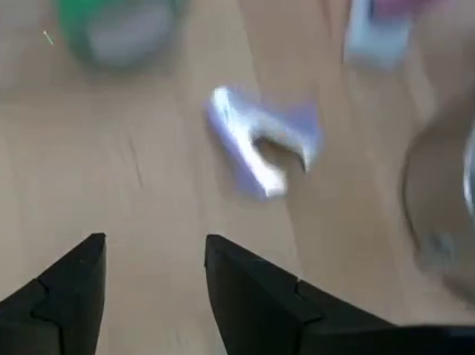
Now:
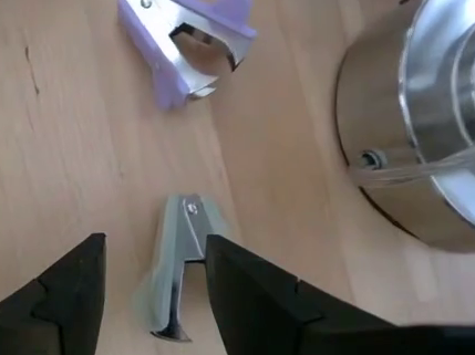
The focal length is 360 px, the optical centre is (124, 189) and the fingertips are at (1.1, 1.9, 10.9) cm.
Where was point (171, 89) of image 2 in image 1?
[251, 184]
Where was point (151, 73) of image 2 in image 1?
[234, 167]
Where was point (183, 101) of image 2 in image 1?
[261, 194]
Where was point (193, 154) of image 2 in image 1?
[269, 234]
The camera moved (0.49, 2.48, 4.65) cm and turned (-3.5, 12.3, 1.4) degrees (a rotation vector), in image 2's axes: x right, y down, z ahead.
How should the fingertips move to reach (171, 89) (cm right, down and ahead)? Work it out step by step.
Match in image 1: (251, 184)
Lens distortion: small
Without the rotation = (251, 184) rotated by (3.5, -12.3, -1.4) degrees = (169, 161)
Disparity in y = 161 - 89 = 72 px
Pixels from centre = 161 - 189 = -28 px
Depth = (focal length * move down - pixels from centre * move ahead) / disparity = (360 * 2.48 - (-28) * 4.65) / 72 = (892.8 - (-130.2)) / 72 = 1023 / 72 = 14.2 cm
Right of the camera = (x - centre x) * depth / focal length = (171 - 124) * 14.2 / 360 = 1.9 cm
Down from the camera = (y - centre y) * depth / focal length = (89 - 189) * 14.2 / 360 = -3.9 cm
From the fingertips = (right, down, depth) - fingertips = (1.9, -3.9, 14.2) - (1.1, 1.9, 10.9) = (0.8, -5.8, 3.3) cm
Between the fingers? no
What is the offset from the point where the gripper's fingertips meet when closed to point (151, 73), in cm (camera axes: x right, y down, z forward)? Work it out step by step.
Match in image 1: (234, 167)
Lens distortion: small
Without the rotation = (234, 167) rotated by (3.5, -12.3, -1.4) degrees = (153, 144)
Disparity in y = 144 - 73 = 71 px
Pixels from centre = 144 - 189 = -45 px
Depth = (focal length * move down - pixels from centre * move ahead) / disparity = (360 * 2.48 - (-45) * 4.65) / 71 = (892.8 - (-209.25)) / 71 = 1102.05 / 71 = 15.5 cm
Right of the camera = (x - centre x) * depth / focal length = (151 - 124) * 15.5 / 360 = 1.2 cm
Down from the camera = (y - centre y) * depth / focal length = (73 - 189) * 15.5 / 360 = -5.0 cm
From the fingertips = (right, down, depth) - fingertips = (1.2, -5.0, 15.5) - (1.1, 1.9, 10.9) = (0.1, -6.9, 4.6) cm
Between the fingers? no
